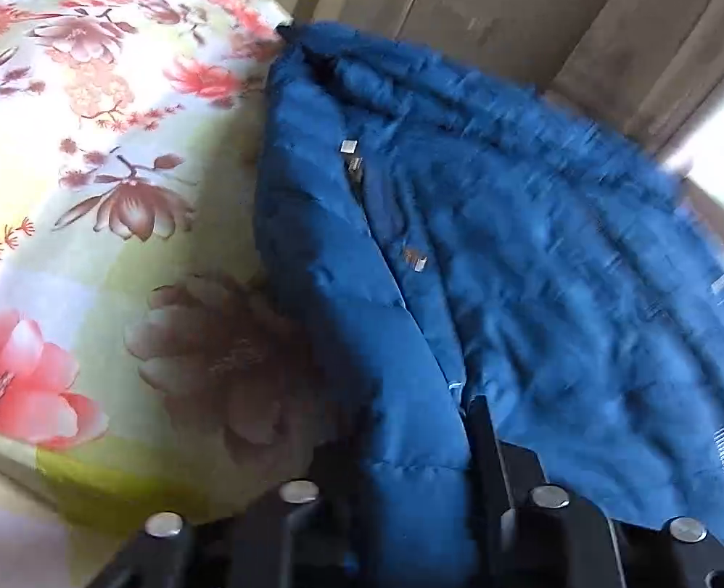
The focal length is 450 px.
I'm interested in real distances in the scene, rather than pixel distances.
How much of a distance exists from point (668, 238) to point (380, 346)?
0.366 meters

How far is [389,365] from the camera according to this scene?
0.105 meters

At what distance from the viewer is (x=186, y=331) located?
151mm

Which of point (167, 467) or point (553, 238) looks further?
point (553, 238)

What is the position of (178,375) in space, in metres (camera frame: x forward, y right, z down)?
(0.139, -0.062, 0.026)

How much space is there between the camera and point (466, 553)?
0.072 meters

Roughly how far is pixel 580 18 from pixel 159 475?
1.490 m

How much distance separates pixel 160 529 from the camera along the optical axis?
0.229ft

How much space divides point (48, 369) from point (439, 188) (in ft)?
0.702

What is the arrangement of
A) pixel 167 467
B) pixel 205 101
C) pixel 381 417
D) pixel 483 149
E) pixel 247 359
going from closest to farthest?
pixel 381 417, pixel 167 467, pixel 247 359, pixel 205 101, pixel 483 149

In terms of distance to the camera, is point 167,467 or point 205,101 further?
point 205,101

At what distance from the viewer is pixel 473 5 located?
107.8 cm

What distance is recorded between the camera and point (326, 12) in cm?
106.2

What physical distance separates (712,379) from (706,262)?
0.742 feet

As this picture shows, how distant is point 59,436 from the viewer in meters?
0.105

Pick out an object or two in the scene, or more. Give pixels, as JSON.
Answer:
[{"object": "blue quilted puffer jacket", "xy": [502, 271]}, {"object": "floral bedsheet", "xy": [30, 183]}]

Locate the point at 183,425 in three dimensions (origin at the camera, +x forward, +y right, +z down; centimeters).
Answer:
(12.8, -5.7, 4.0)

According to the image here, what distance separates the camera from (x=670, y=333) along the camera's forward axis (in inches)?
8.62
